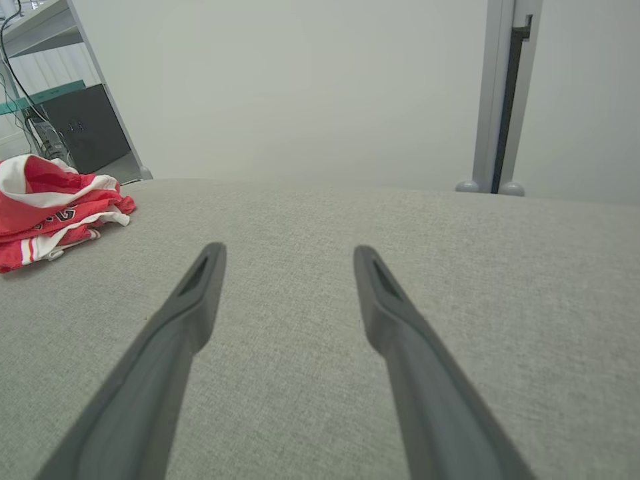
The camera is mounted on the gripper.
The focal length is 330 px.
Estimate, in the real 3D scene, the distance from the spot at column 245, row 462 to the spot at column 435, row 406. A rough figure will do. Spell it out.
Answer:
Thirteen centimetres
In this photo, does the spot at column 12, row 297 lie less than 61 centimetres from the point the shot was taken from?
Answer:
Yes
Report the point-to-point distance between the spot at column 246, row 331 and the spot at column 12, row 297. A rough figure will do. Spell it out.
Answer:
Twenty-eight centimetres
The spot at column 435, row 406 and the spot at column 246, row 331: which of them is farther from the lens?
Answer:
The spot at column 246, row 331
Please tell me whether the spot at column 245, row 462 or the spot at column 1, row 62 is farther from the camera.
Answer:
The spot at column 1, row 62
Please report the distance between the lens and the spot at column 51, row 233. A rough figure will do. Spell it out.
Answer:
Thirty-five centimetres
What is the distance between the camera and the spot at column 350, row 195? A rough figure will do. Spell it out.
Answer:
Thirty-nine centimetres
